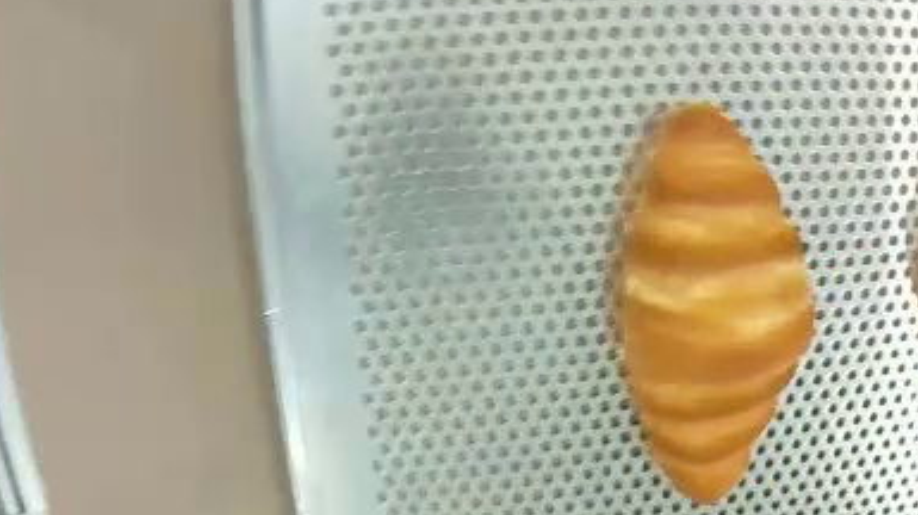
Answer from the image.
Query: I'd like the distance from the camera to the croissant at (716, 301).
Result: 0.274 meters
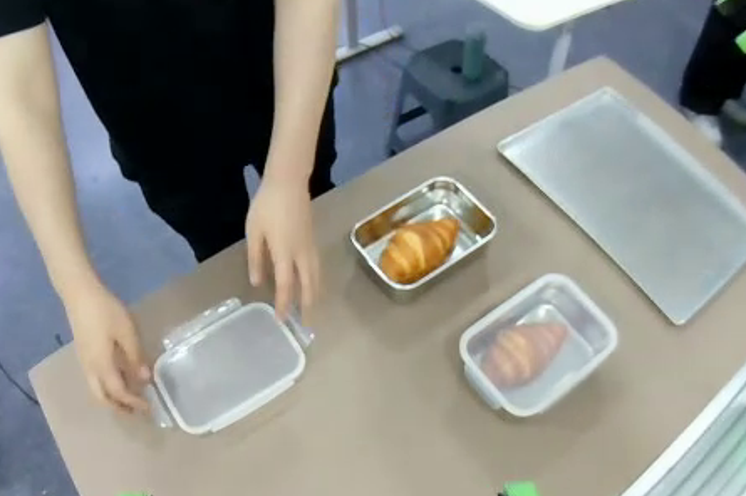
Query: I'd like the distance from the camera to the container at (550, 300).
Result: 0.785 meters
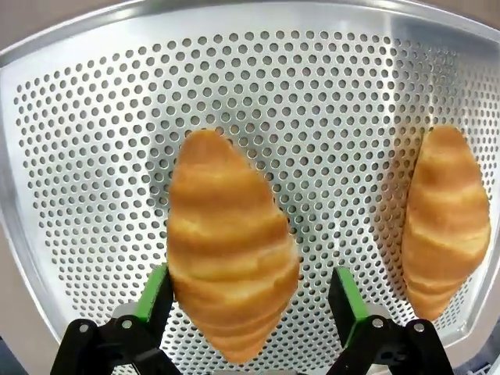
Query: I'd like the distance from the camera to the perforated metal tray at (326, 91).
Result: 0.143 meters
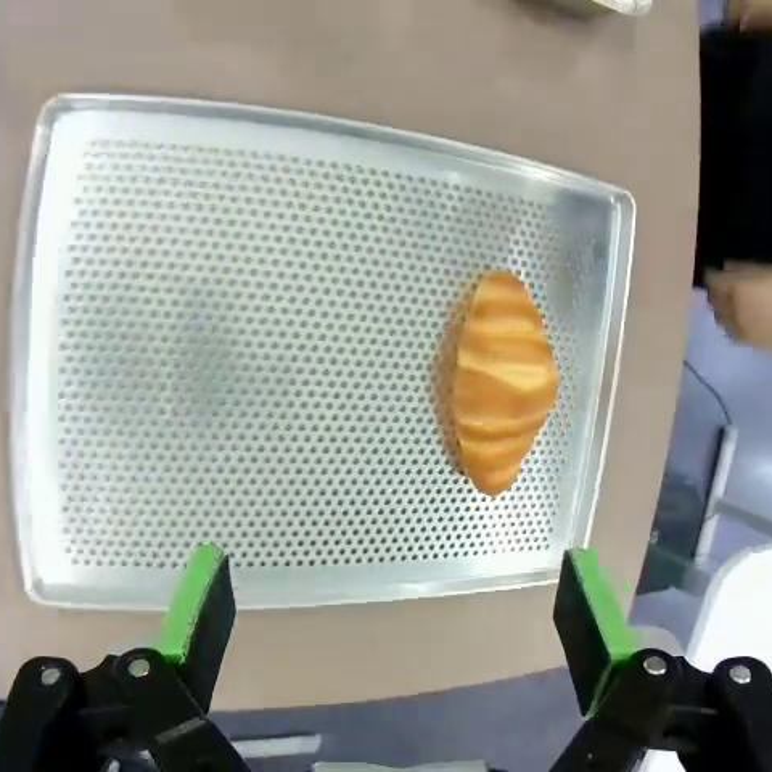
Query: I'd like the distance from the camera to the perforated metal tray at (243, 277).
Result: 0.326 meters
